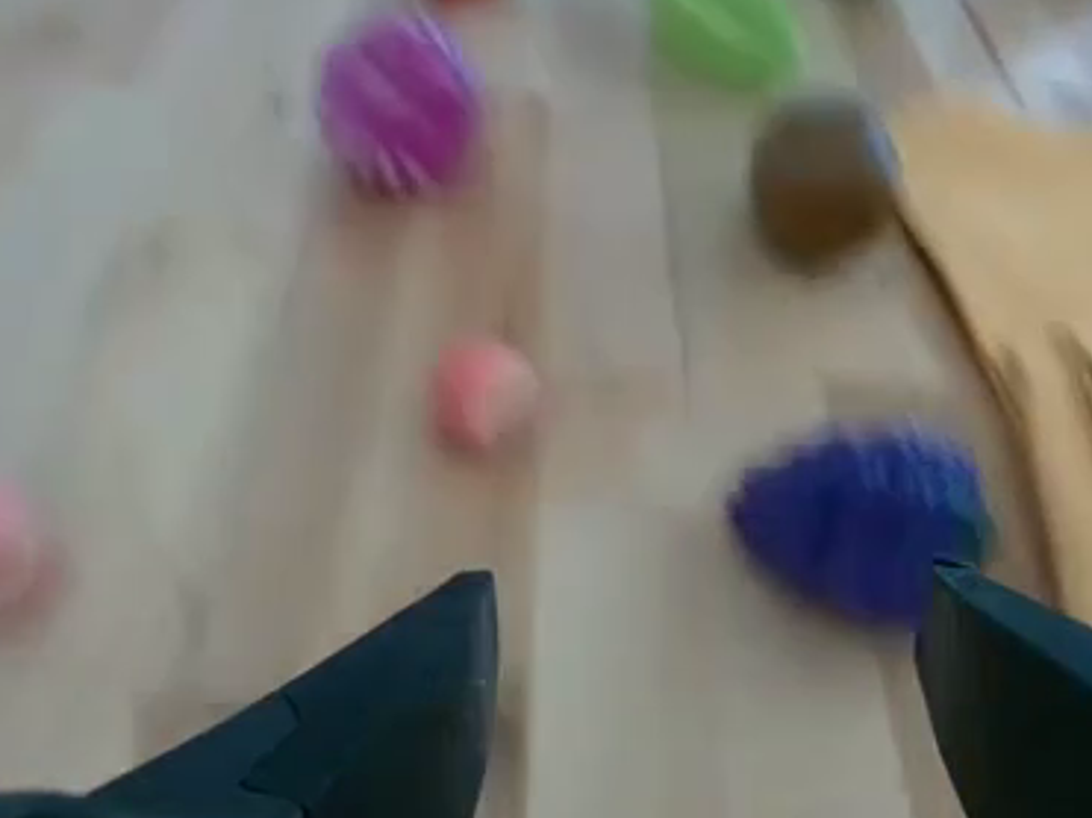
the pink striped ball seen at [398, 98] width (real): 0.051 m.
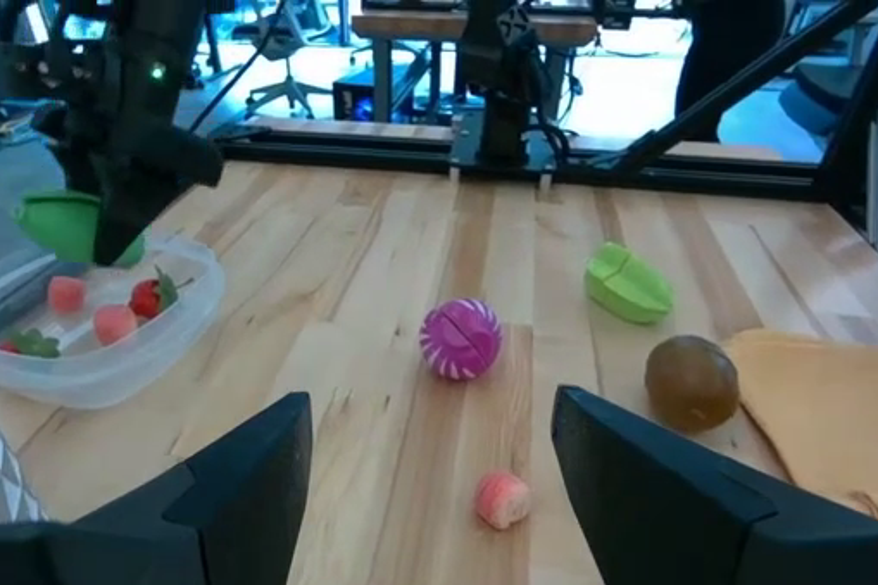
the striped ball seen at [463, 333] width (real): 0.054 m.
